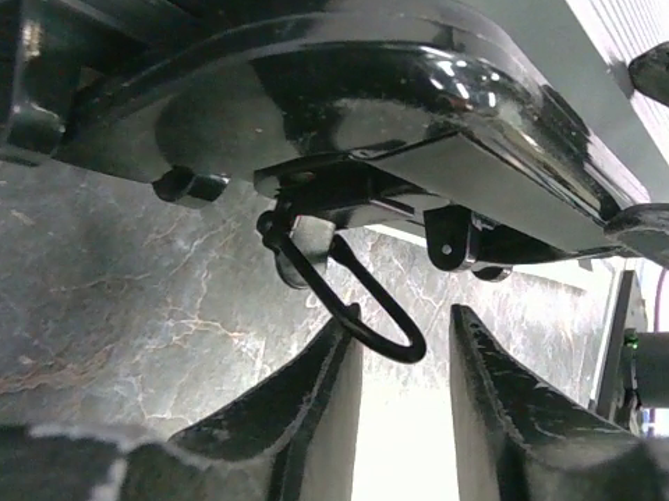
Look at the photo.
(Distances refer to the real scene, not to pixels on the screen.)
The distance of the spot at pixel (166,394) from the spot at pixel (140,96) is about 8.9 centimetres.
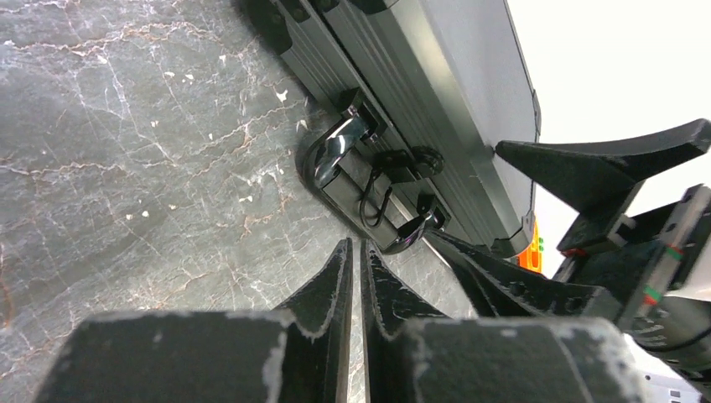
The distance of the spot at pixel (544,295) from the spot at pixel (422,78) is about 13.5 centimetres.
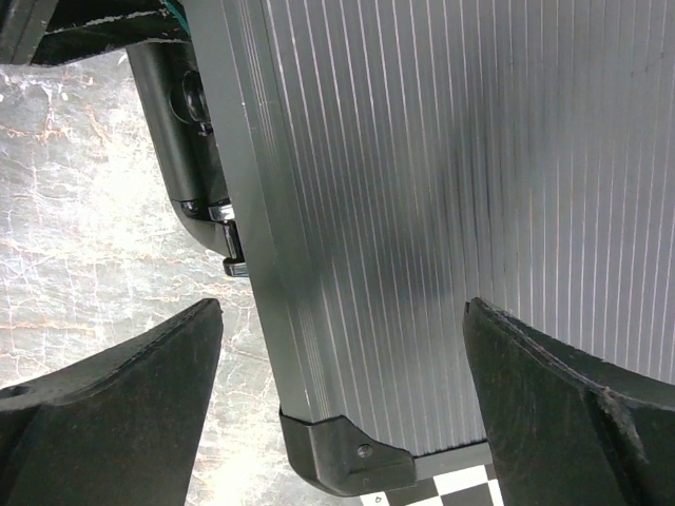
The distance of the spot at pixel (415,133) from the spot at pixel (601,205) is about 7.7 centimetres.
